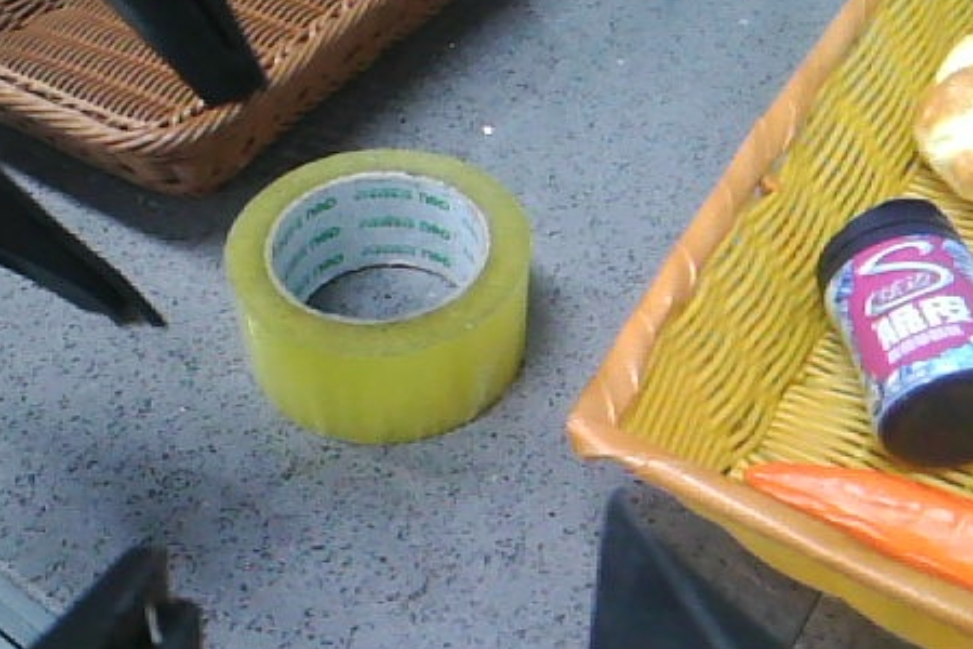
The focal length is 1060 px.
### Which way is the yellow basket at pixel <727, 375> from the gripper, left or right? Answer in a sentence.
Aligning the TCP with the yellow basket at pixel <727, 375> requires a shift to the right.

### How far is the fingertip position from the tape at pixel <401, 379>? Answer in a sentence.
The Euclidean distance from the gripper fingertips to the tape is 24 cm.

### how far till the fingertips are even with the yellow basket at pixel <727, 375>
Answer in a sentence.
Counting only the direction the gripper points, the yellow basket at pixel <727, 375> is ahead of the jaw tips by 22 cm.

